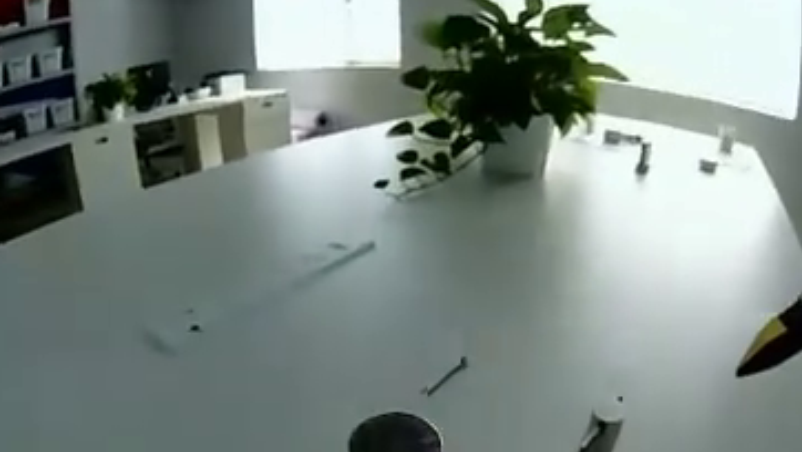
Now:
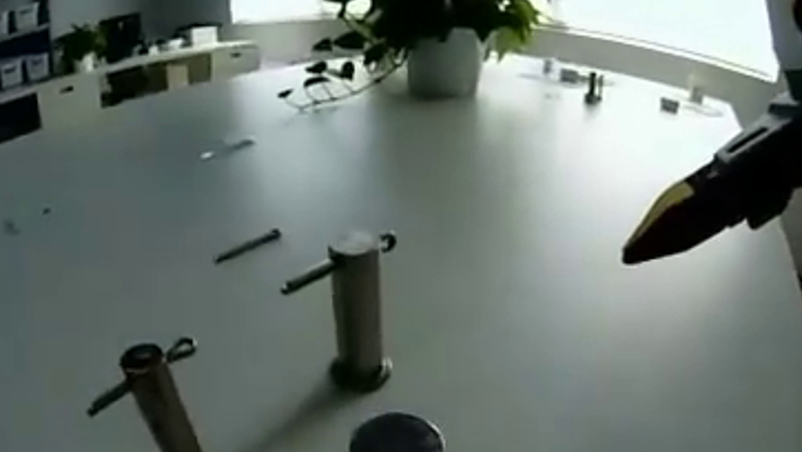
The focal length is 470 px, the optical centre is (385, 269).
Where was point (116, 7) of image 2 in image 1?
[141, 53]
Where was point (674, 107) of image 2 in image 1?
[712, 167]
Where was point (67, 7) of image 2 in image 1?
[91, 52]
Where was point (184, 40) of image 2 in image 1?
[213, 89]
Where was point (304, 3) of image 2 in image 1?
[332, 52]
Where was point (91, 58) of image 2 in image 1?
[122, 107]
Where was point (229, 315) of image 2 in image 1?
[463, 451]
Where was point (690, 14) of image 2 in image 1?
[712, 57]
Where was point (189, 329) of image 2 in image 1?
out of view
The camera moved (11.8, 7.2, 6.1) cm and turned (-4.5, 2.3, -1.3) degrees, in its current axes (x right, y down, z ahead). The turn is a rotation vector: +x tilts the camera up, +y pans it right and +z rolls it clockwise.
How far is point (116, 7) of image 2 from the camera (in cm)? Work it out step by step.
Match in image 1: (141, 53)
Lens distortion: too large to triangulate
Depth ≈ 405.8 cm
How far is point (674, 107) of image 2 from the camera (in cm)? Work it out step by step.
Match in image 1: (712, 167)
Lens distortion: too large to triangulate
Depth ≈ 92.7 cm
